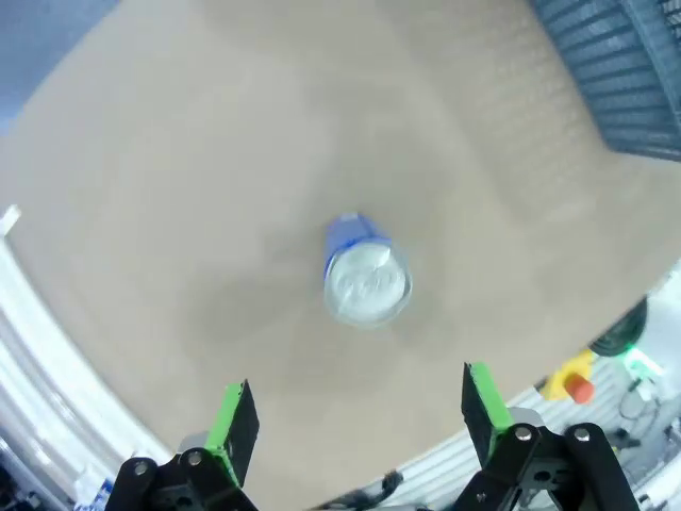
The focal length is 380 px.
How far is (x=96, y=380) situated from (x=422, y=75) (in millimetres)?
468

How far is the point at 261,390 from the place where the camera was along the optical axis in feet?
1.26

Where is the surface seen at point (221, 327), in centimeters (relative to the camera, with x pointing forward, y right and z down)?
(36.2, -12.4, 5.2)

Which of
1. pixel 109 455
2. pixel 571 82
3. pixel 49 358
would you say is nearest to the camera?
pixel 571 82

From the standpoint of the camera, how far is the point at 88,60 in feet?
0.90

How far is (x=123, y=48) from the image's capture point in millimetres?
276

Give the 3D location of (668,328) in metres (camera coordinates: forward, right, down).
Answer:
(0.480, 0.536, 0.090)

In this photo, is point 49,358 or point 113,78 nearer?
point 113,78

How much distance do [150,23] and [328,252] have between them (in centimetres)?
27.9

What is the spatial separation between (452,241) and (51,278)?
16.72 inches

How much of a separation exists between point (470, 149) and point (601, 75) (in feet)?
0.50

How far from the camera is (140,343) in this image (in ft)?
1.19

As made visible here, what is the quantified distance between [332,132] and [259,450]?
350mm

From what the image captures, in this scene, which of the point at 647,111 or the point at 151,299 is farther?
the point at 151,299

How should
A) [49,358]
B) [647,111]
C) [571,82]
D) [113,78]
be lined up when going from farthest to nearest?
1. [49,358]
2. [571,82]
3. [113,78]
4. [647,111]

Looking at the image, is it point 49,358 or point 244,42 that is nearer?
point 244,42

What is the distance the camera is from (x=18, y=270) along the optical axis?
1.064ft

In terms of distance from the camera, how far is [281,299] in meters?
0.36

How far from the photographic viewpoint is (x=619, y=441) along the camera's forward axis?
0.59 metres

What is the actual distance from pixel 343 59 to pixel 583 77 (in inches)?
9.29

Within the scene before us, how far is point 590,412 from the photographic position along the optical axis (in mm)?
595

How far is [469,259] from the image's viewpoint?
0.36 m

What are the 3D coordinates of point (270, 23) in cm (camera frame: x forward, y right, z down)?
(28.4, -6.8, -22.0)
